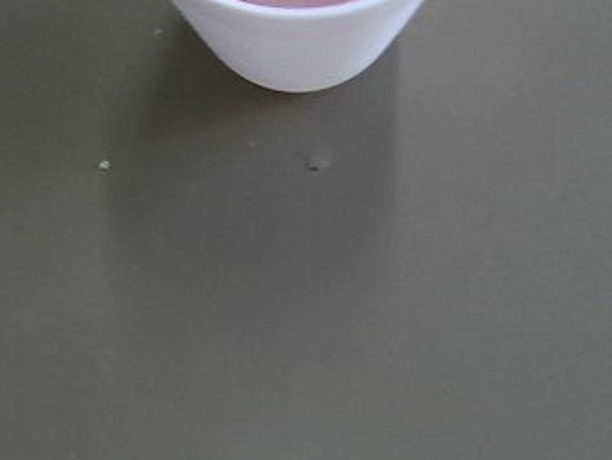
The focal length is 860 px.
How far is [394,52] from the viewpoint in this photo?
0.24 m

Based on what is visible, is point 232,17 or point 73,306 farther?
point 73,306

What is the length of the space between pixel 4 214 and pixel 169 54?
6.4cm

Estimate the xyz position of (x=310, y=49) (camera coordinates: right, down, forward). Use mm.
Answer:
(1, -37, 180)

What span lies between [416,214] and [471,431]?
0.06 metres

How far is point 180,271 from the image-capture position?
23.2 centimetres

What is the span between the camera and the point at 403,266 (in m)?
0.23

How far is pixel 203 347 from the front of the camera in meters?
0.23

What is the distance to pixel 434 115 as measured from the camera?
0.781 feet

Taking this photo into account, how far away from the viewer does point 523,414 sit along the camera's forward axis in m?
0.23

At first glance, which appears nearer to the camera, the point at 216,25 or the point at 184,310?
the point at 216,25

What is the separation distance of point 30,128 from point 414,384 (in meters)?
0.13

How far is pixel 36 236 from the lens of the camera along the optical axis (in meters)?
0.23

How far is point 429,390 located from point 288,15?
116mm

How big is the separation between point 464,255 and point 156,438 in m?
0.10

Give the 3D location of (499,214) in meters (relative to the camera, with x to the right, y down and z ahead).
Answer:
(0.052, -0.004, 0.234)

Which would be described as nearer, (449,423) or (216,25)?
(216,25)

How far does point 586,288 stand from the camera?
232mm

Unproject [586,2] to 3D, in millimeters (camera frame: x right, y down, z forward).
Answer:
(76, -62, 242)

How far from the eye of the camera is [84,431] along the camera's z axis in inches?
8.92
